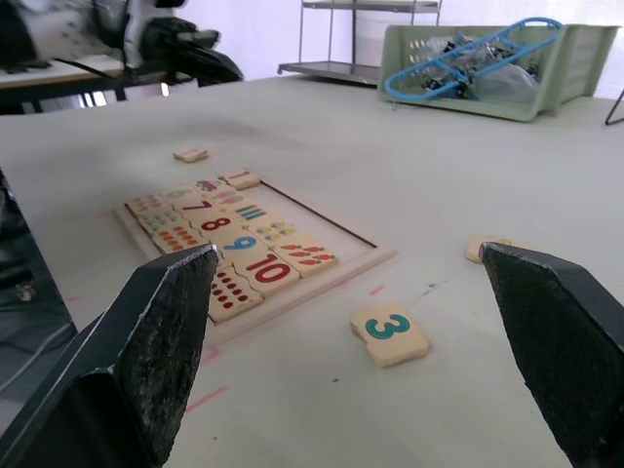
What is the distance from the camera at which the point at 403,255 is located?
0.788 ft

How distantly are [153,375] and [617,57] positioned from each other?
0.839m

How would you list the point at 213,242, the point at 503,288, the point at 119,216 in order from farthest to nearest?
the point at 119,216
the point at 213,242
the point at 503,288

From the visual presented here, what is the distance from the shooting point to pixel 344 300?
0.206m

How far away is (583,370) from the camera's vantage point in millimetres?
65

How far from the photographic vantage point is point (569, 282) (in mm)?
70

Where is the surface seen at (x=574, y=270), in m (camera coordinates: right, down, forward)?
(0.051, 0.007, 0.073)

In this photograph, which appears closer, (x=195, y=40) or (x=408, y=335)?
(x=408, y=335)

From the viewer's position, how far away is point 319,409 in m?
0.150

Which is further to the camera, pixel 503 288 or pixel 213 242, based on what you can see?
pixel 213 242

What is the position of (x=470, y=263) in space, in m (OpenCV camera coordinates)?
(0.097, 0.018, 0.231)

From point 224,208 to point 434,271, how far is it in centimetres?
16.6

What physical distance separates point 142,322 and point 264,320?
13.5 cm

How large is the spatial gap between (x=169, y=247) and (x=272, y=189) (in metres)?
0.115

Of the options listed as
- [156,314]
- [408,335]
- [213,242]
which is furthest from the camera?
[213,242]

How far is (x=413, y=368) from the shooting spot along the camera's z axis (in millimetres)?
166

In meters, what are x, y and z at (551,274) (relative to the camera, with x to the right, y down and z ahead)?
(0.047, 0.008, 0.073)

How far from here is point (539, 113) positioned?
53.1cm

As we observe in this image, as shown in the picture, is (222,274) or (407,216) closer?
(222,274)

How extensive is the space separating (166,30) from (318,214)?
252 millimetres

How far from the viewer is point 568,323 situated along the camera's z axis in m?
0.068

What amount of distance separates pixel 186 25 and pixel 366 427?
399mm

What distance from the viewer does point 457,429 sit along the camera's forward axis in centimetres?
13.9
